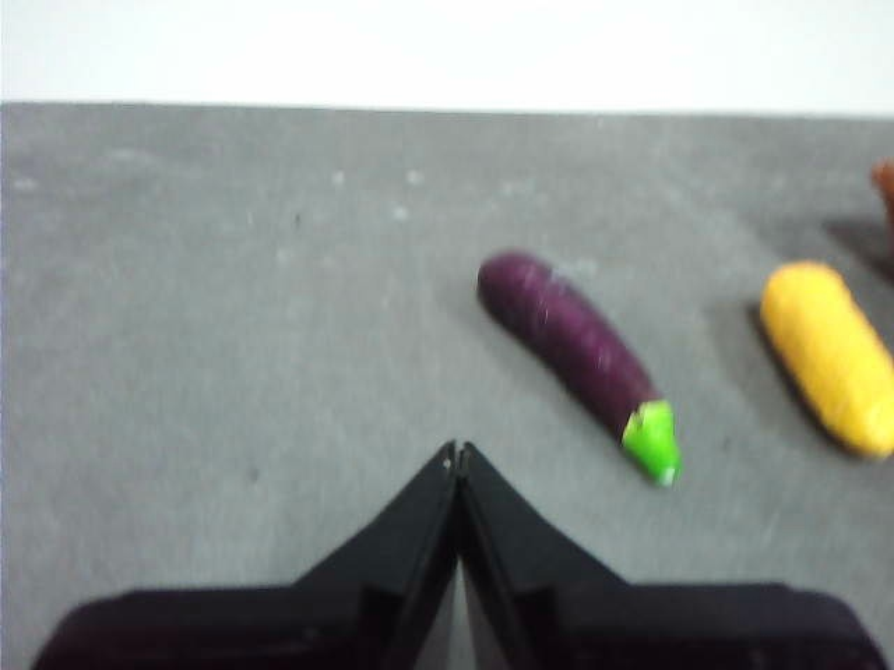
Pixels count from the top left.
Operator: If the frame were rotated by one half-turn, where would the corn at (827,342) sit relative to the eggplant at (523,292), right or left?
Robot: Left
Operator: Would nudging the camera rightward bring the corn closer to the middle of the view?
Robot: Yes
